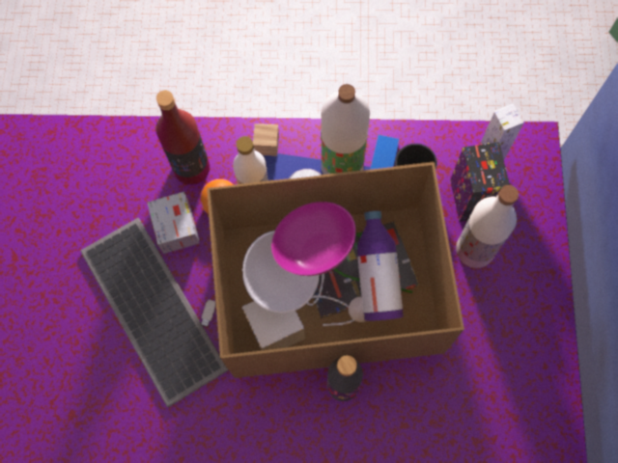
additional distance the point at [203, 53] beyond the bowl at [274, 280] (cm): 106
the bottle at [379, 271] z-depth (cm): 141
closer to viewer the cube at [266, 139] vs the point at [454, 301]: point at [454, 301]
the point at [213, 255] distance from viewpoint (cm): 136
